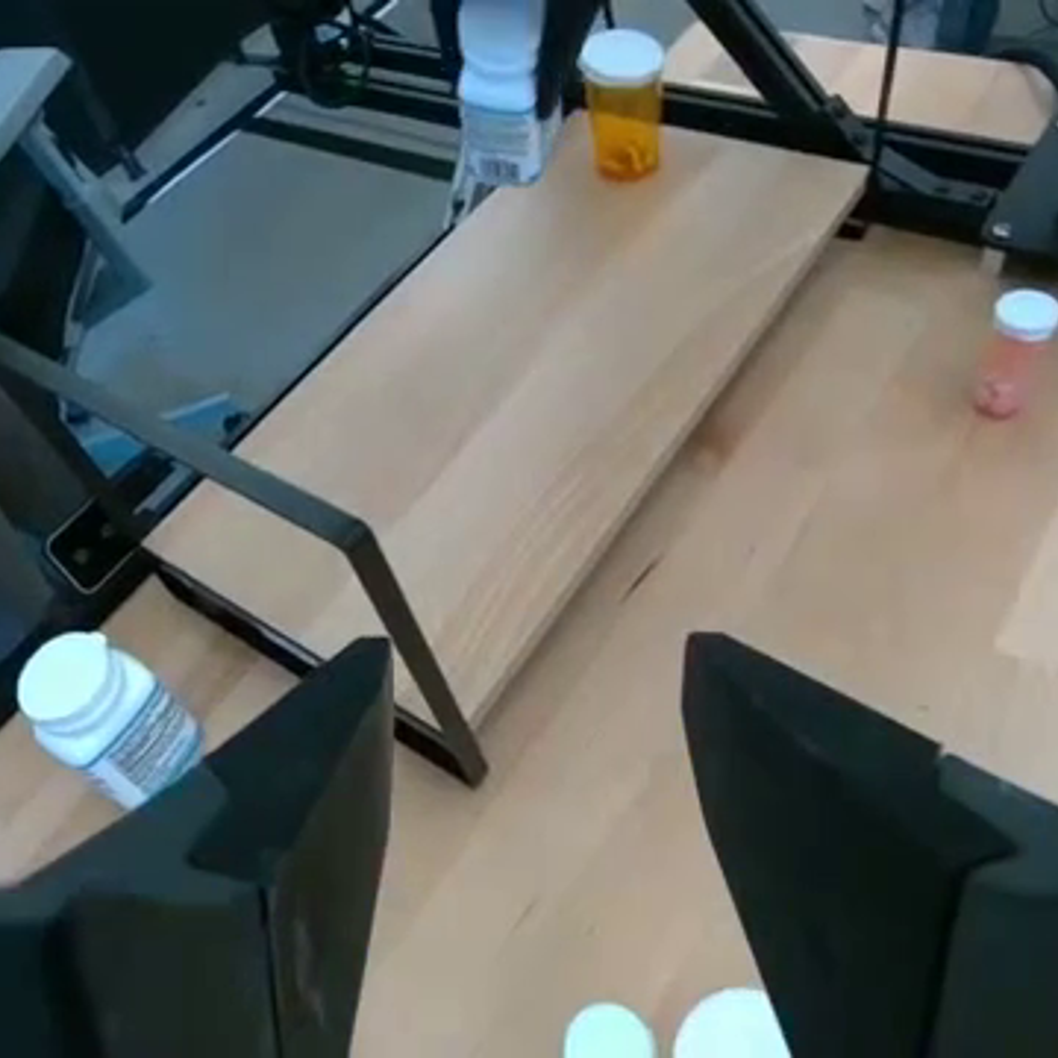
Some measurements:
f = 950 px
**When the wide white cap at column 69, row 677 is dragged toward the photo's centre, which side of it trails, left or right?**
Left

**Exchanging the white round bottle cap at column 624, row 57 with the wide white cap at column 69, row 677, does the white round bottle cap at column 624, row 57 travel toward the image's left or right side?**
Left

